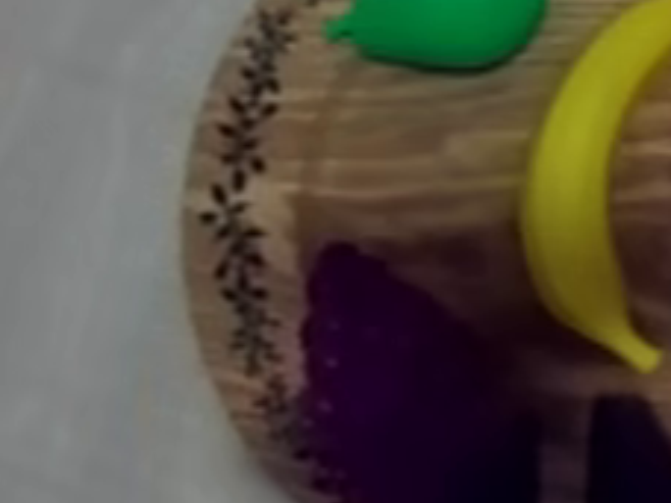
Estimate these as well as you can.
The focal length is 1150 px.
| camera depth of the wooden board at (248, 169) | 45.7 cm |
| point (619, 83) camera distance | 39.6 cm |
| camera-to-point (263, 263) distance | 44.9 cm |
| est. distance the wooden board at (248, 169) to point (619, 83) | 15.1 cm |
